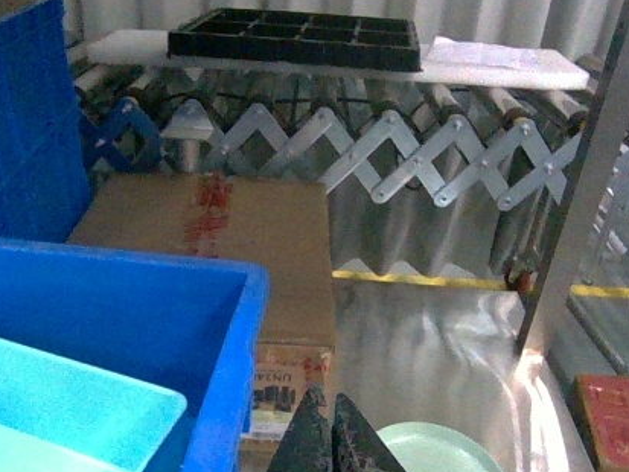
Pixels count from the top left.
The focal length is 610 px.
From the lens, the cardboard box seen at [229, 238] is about 879mm away.
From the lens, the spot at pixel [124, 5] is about 1590mm away.
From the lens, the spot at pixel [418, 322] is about 1045mm away.
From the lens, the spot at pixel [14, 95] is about 697mm away.
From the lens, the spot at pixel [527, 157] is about 1084mm away.
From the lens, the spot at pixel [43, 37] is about 804mm away.
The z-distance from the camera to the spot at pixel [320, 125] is 1059mm.
